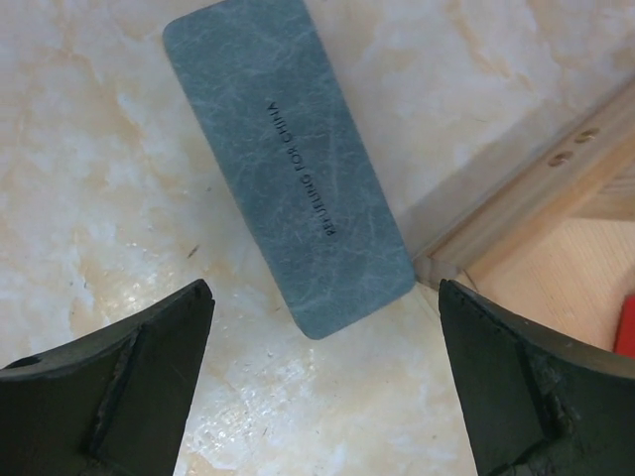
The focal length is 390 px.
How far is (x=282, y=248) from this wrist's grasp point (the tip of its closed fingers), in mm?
41

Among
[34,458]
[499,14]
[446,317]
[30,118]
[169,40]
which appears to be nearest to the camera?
[34,458]

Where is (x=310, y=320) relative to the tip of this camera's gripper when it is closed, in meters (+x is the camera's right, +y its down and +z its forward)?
(-0.007, 0.021, 0.040)

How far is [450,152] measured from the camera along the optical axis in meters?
0.234

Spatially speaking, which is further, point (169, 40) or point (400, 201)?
point (400, 201)

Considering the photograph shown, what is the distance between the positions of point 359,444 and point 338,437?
1.5 centimetres

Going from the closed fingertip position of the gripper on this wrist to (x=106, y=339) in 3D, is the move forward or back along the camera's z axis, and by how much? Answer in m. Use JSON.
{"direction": "back", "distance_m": 0.060}

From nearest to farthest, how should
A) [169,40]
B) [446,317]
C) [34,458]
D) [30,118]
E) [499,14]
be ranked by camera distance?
1. [34,458]
2. [446,317]
3. [169,40]
4. [30,118]
5. [499,14]

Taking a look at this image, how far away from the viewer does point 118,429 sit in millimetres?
83

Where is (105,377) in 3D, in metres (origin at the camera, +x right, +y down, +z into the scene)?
(-0.044, 0.028, 0.079)

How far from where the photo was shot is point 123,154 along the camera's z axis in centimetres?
19.5

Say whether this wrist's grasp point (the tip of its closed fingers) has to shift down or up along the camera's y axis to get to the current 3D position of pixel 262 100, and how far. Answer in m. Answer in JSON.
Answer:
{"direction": "up", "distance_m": 0.081}

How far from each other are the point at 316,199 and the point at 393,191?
0.065 meters

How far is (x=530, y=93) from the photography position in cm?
24.2

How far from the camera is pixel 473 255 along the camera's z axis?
0.620 feet

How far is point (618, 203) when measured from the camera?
0.629 ft

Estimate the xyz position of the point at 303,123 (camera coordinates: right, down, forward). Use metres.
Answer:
(-0.009, -0.053, 0.178)

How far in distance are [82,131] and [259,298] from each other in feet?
0.405

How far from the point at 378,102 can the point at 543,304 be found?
17.2cm

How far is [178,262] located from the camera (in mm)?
206

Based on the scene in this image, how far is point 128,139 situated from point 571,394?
0.206 meters

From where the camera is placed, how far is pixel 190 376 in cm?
12.6

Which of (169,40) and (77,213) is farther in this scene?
(77,213)

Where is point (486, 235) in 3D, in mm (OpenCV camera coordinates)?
(83, -2, 196)

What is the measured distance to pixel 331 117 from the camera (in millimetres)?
180

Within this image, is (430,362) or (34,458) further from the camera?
(430,362)

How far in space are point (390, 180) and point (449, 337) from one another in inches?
4.53
